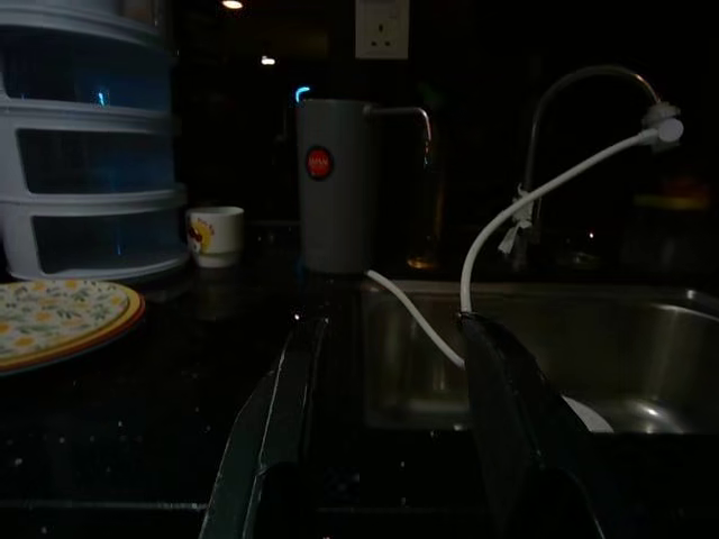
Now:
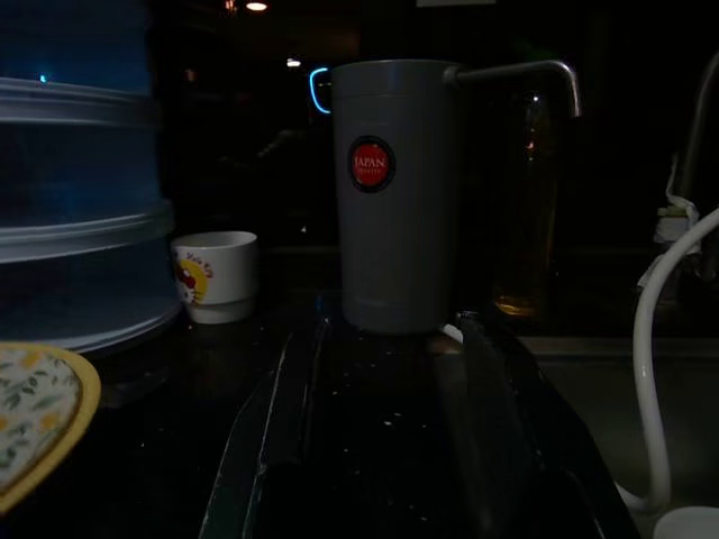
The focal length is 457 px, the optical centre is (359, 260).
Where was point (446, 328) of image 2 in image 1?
[369, 273]
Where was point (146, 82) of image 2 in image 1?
[168, 101]
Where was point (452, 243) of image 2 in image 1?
[372, 215]
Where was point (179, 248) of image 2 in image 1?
[191, 214]
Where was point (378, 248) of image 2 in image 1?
[323, 217]
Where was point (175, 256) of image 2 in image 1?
[188, 220]
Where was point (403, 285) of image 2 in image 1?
[340, 242]
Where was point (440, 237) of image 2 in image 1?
[364, 211]
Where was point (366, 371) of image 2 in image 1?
[313, 291]
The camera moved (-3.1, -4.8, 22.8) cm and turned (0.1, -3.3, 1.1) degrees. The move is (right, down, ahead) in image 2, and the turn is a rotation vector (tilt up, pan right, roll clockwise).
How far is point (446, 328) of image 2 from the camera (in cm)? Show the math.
In image 1: (369, 273)
Lens distortion: small
Corrected for the turn = (369, 273) rotated by (-0.1, 3.3, -1.1) degrees = (396, 273)
Disparity in y = 273 − 328 = -55 px
Pixels from centre = 273 − 260 = 13 px
Depth = (focal length × move down − pixels from centre × move ahead) / disparity = (457 × (-4.8) − 13 × 22.8) / (-55) = (-2193.6 − 296.4) / (-55) = -2490 / (-55) = 45.3 cm
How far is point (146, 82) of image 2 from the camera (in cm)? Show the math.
In image 1: (168, 101)
Lens distortion: small
Corrected for the turn = (168, 101) rotated by (-0.1, 3.3, -1.1) degrees = (195, 109)
Disparity in x = 195 − 146 = 49 px
Pixels from centre = 195 − 359 = -164 px
Depth = (focal length × move right − pixels from centre × move ahead) / disparity = (457 × (-3.1) − (-164) × 22.8) / 49 = (-1416.7 − (-3739.2)) / 49 = 2322.5 / 49 = 47.4 cm
